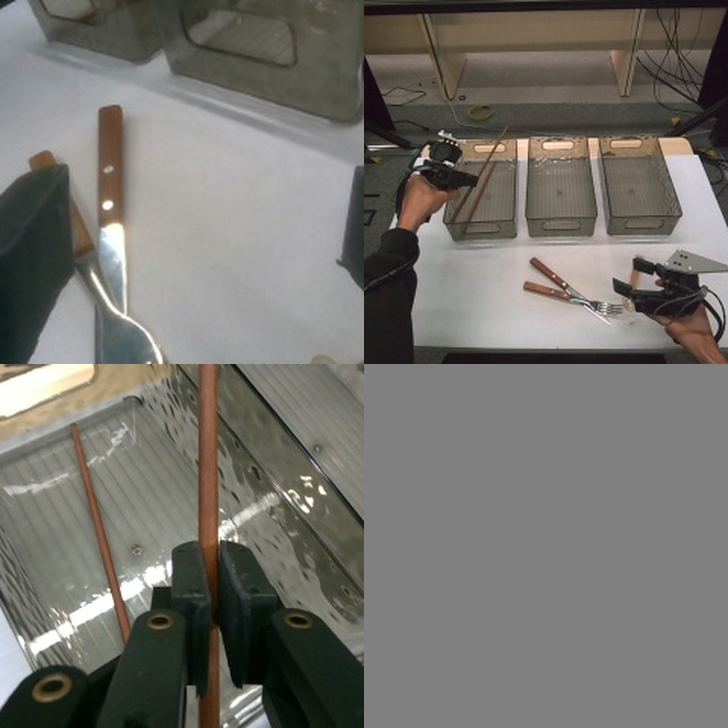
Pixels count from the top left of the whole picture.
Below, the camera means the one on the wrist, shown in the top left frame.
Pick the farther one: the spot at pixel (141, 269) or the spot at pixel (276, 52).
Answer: the spot at pixel (276, 52)
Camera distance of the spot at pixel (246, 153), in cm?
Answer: 24.8 centimeters
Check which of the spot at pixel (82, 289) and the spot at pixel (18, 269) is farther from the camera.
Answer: the spot at pixel (82, 289)
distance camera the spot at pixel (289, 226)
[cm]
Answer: 20.8 centimeters
